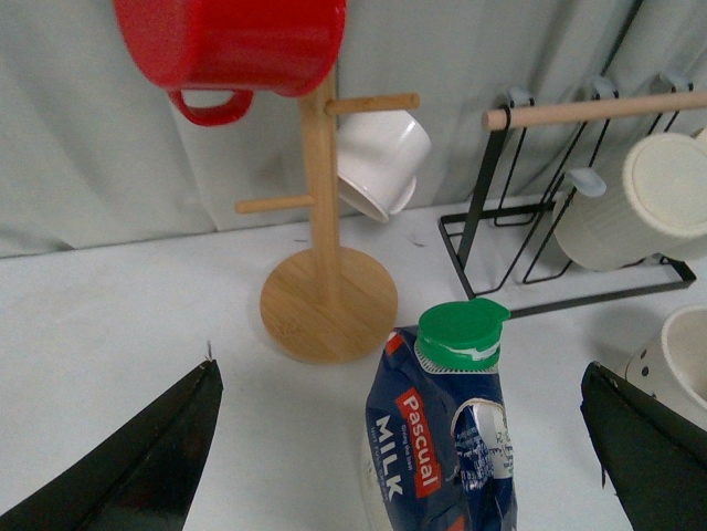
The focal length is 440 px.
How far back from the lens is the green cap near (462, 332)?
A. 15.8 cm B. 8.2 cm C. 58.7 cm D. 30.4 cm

A

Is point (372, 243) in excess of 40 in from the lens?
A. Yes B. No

B

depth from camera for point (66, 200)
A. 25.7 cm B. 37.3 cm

B

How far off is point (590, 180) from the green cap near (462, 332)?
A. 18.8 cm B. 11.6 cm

A

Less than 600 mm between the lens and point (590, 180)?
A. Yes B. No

A

